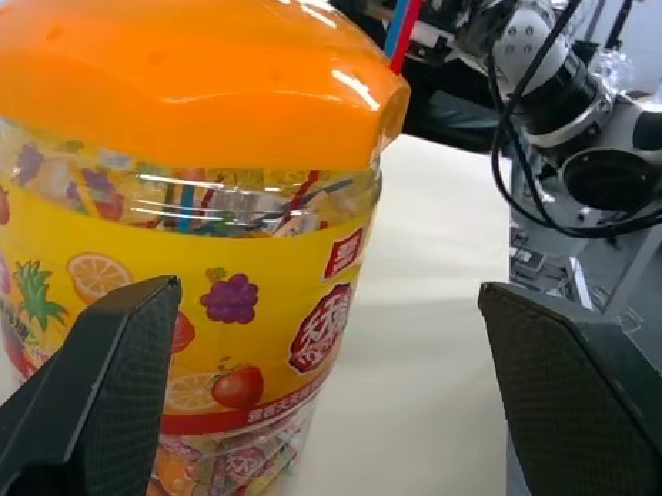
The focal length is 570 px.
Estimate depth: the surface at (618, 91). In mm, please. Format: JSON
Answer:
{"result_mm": 414}
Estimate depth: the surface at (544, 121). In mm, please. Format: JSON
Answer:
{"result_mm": 402}
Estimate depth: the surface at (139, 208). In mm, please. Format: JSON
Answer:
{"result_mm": 142}
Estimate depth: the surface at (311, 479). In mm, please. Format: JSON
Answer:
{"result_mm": 282}
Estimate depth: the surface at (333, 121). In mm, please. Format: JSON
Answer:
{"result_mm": 148}
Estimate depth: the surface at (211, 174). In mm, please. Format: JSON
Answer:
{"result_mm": 142}
